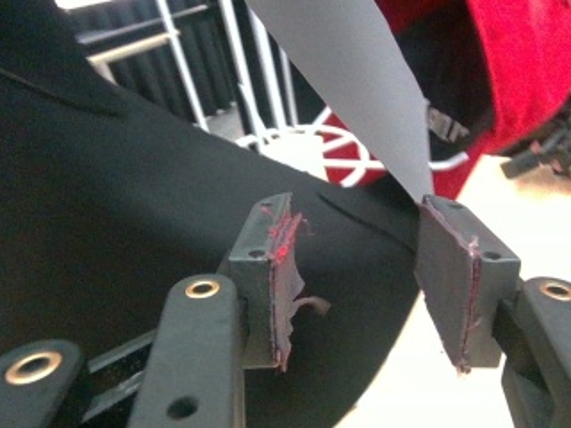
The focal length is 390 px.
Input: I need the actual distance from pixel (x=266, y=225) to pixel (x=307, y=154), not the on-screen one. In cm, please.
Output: 63.4
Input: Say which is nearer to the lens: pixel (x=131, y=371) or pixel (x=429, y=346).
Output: pixel (x=131, y=371)
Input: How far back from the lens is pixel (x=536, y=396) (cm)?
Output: 6.1
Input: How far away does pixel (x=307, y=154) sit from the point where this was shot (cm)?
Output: 71.4
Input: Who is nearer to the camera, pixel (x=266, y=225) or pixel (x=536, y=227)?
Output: pixel (x=266, y=225)
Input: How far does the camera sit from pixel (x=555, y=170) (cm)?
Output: 51.0
